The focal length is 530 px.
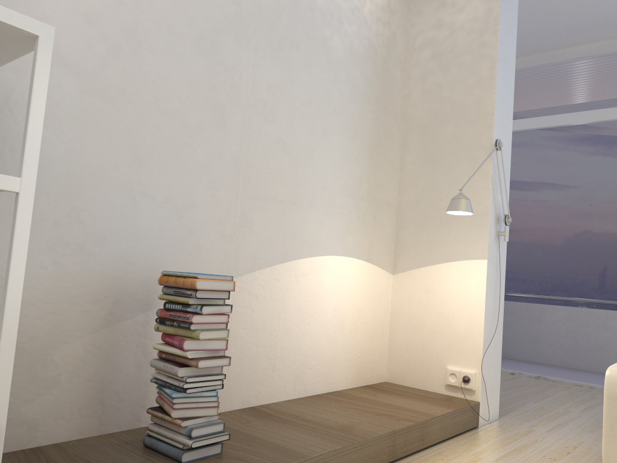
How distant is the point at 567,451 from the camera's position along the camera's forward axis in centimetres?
308

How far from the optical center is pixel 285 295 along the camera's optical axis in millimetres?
3074

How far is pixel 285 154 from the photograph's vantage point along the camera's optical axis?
3.06 metres

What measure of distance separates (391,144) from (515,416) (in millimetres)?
2164

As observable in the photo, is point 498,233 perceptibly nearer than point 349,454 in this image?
No

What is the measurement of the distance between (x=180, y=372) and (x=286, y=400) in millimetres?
1205

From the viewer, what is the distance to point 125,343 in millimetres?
2290

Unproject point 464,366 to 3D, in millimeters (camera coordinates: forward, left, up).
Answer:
(3556, -1037, -900)

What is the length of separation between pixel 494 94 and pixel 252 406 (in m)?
2.56

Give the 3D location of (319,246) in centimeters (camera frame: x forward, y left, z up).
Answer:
(330, -7, -10)

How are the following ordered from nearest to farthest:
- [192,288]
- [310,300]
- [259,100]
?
[192,288]
[259,100]
[310,300]

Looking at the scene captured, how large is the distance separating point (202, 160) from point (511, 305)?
561 centimetres

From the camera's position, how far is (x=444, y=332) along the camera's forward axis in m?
3.67

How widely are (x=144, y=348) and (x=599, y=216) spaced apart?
986 cm

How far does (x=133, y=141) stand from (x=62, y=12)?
553mm

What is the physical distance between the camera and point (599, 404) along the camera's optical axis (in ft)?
14.9

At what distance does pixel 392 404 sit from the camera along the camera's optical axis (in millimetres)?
3183

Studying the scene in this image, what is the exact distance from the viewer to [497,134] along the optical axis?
12.0 feet

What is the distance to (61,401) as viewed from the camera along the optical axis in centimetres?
208

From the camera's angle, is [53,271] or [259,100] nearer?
[53,271]

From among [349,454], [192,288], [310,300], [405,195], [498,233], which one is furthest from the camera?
[405,195]

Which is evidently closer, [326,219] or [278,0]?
[278,0]

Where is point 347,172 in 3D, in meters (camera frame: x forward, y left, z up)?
(3.53, -0.26, 0.39)
